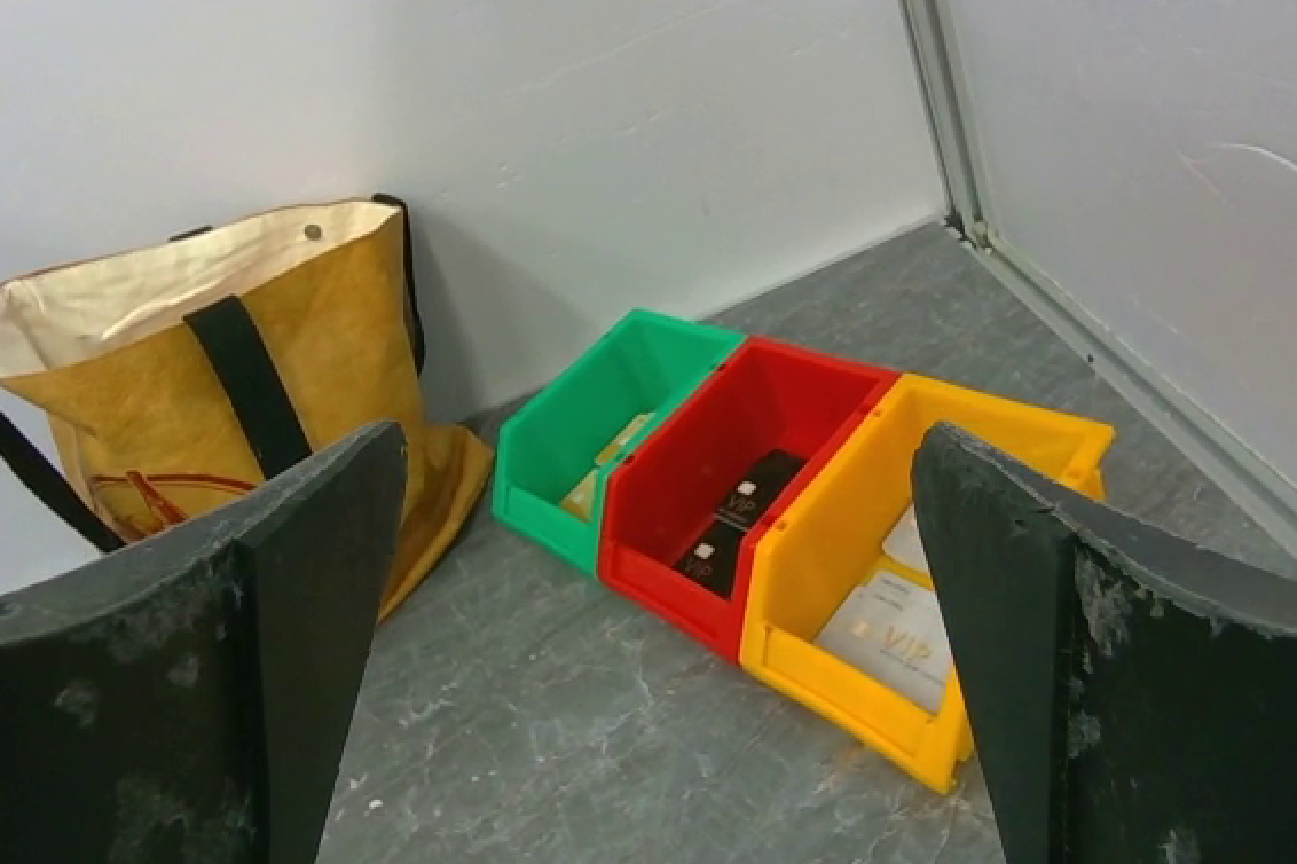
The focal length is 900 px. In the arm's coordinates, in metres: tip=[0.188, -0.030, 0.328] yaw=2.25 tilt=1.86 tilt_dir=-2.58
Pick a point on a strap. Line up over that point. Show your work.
Strap: at (225, 333)
Where the gripper would land: below the image
Gap right in the image: about -0.300 m
Gap up in the image: about 0.321 m
Image right, in the arm's axes = (cos(yaw), sin(yaw)) = (cos(2.25), sin(2.25)) = (-0.628, 0.778)
Image up, in the arm's axes = (-sin(yaw), cos(yaw)) = (-0.778, -0.628)
Move = gap right * image right + gap up * image up = -0.300 * (-0.628, 0.778) + 0.321 * (-0.778, -0.628) = (-0.061, -0.435) m
Target = tip + move = (0.188, -0.030) + (-0.061, -0.435) = (0.127, -0.465) m
Distance to move = sqrt((-0.061)^2 + (-0.435)^2) = 0.439 m
Lined up already (within 0.02 m)? 0.439 >= 0.02, so no
